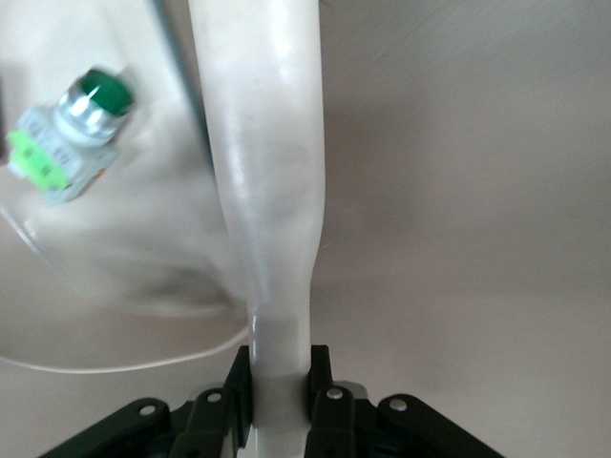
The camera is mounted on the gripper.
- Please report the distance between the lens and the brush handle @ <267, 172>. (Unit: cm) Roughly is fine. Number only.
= 13
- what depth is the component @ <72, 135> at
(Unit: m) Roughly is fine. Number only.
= 0.18
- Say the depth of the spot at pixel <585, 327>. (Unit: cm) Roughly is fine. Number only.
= 21
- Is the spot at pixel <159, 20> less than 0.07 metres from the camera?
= No
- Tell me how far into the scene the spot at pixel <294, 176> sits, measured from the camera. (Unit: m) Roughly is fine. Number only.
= 0.13
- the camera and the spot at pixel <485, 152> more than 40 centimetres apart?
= No
